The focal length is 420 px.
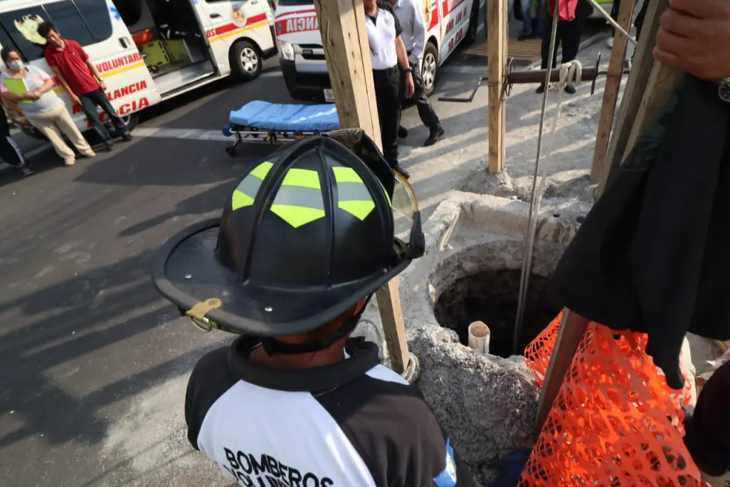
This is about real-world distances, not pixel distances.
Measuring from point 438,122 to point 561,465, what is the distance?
15.2 feet

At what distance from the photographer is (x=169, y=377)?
3.22 m

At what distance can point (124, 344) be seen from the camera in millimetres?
3574

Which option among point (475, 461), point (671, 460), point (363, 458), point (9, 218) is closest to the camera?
point (363, 458)

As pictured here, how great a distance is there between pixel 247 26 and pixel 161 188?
180 inches

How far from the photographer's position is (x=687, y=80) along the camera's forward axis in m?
0.84

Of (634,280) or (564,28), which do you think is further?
(564,28)

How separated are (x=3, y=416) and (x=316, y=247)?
371cm

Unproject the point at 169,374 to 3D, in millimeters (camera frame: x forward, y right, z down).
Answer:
(3251, -1531, 1024)

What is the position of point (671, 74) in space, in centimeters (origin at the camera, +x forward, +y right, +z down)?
(89, 63, -35)

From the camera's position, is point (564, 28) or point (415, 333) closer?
point (415, 333)

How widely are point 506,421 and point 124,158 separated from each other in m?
6.97

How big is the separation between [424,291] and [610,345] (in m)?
1.35

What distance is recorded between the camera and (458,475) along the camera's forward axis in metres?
1.07

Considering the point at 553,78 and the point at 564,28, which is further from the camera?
the point at 564,28

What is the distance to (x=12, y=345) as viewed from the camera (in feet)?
12.4

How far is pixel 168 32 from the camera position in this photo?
29.4 feet

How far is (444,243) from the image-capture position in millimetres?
3008

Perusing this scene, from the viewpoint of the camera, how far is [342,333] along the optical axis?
101 centimetres

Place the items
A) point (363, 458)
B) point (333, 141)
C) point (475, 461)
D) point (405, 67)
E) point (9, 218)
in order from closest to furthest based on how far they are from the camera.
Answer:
point (363, 458) < point (333, 141) < point (475, 461) < point (405, 67) < point (9, 218)

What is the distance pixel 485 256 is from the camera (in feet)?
10.3

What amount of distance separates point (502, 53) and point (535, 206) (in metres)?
1.49

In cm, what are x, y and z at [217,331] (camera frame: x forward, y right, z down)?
(353, -125, 75)
